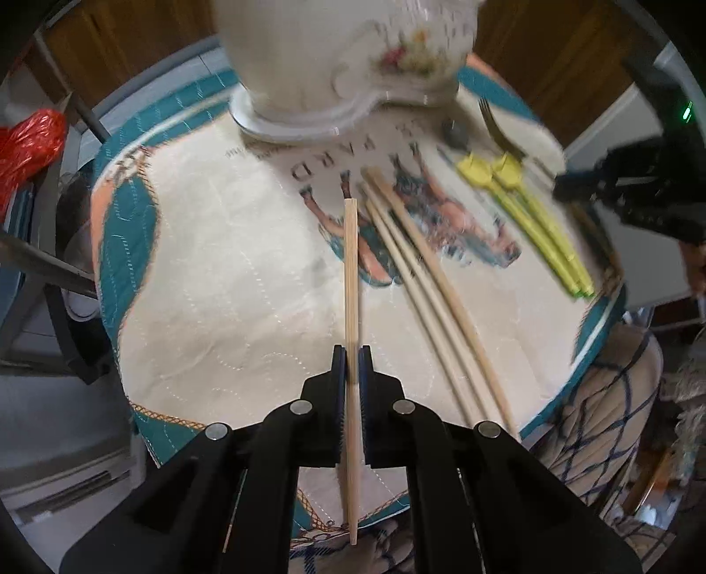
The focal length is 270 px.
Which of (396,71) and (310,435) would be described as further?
(396,71)

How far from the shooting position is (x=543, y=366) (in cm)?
14.7

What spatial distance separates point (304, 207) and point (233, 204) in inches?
1.74

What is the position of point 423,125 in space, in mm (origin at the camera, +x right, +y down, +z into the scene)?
(58, -129, 179)

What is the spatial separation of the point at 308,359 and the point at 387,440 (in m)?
0.07

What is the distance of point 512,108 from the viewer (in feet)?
0.66

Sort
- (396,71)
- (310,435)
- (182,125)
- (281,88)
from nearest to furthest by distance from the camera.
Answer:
(310,435)
(281,88)
(396,71)
(182,125)

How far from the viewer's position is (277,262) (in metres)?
0.14

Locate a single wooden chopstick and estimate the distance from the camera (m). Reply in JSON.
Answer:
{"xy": [351, 274], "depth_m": 0.145}

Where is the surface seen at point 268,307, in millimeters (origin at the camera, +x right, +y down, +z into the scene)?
(-43, 9, 138)

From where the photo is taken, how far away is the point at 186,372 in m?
0.12

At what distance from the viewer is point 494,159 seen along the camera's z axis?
0.589 ft

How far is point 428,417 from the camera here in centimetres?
7.4

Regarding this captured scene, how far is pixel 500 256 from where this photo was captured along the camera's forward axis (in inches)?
6.29

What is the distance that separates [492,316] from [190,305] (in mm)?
177

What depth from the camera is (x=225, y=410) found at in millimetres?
123

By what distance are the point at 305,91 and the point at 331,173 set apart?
5.7cm

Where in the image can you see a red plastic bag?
(27, 141)

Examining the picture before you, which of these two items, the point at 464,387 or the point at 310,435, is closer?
the point at 310,435

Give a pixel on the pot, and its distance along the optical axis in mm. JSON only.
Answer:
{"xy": [344, 58], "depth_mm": 93}
